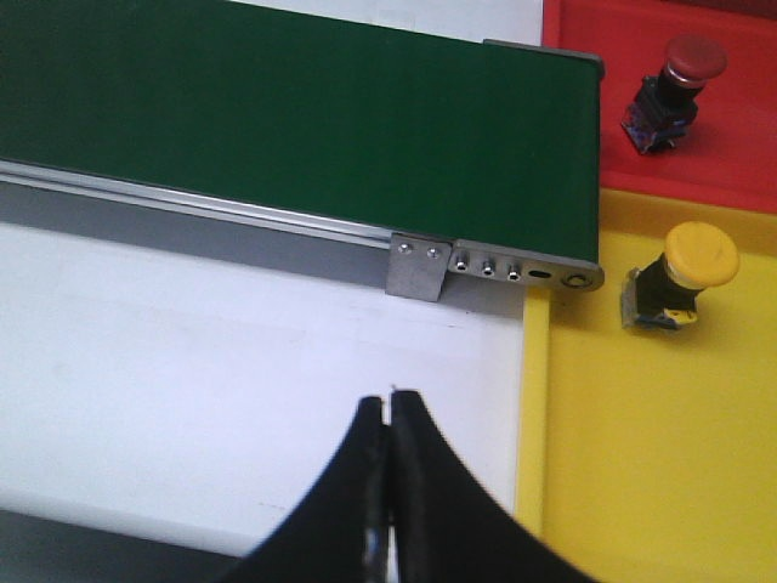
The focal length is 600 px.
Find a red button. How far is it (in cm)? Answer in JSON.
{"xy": [695, 57], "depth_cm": 37.7}
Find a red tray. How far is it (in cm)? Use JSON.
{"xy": [721, 164], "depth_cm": 43.7}
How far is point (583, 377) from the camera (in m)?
0.36
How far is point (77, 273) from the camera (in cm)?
37.1
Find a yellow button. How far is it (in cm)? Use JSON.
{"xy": [702, 255], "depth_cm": 31.3}
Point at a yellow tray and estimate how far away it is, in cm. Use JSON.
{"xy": [648, 454], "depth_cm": 33.5}
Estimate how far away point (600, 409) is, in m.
0.35
